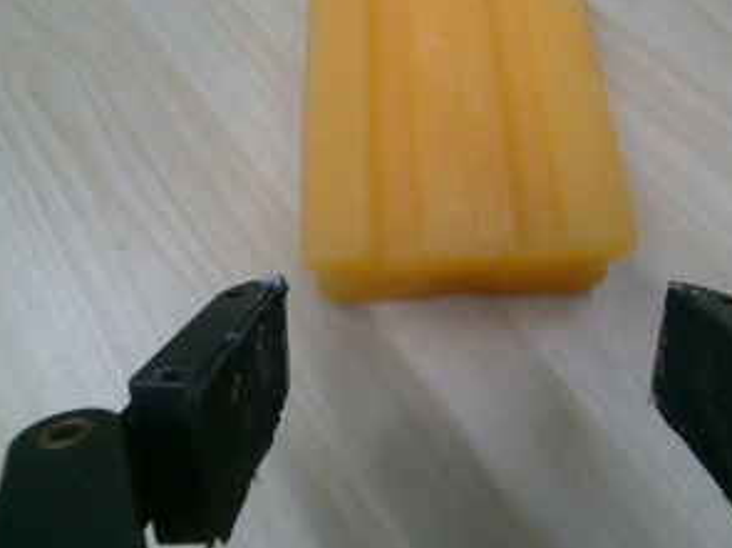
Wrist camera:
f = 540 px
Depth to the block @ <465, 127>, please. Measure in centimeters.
Somewhere near 12.4 centimeters.
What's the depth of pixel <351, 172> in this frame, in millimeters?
Somewhere near 123 millimeters.
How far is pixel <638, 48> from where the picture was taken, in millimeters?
About 160 millimeters.
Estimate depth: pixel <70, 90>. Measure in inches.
Roughly 6.8 inches from the viewpoint.
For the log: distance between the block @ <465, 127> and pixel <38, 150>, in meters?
~0.124 meters
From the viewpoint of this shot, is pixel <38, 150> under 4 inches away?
No
